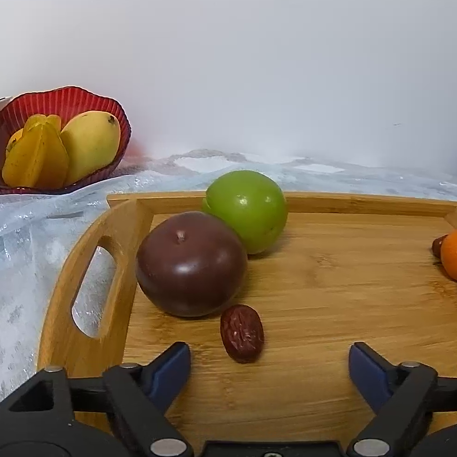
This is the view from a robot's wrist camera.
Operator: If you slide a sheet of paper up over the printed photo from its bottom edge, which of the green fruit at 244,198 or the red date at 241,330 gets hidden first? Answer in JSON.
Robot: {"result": "the red date"}
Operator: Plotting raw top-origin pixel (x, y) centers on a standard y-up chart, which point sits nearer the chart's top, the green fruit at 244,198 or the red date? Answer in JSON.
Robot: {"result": "the red date"}
